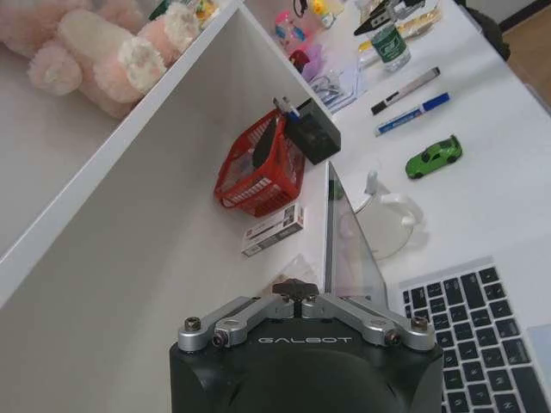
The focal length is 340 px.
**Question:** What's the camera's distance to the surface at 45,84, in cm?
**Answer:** ~46.6 cm.

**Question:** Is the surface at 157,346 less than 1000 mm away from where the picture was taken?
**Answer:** Yes.

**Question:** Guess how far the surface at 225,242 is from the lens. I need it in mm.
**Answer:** ~728 mm.

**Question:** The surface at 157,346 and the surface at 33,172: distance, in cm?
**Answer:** ~31.6 cm.

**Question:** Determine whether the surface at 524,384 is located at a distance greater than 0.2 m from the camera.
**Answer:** Yes.

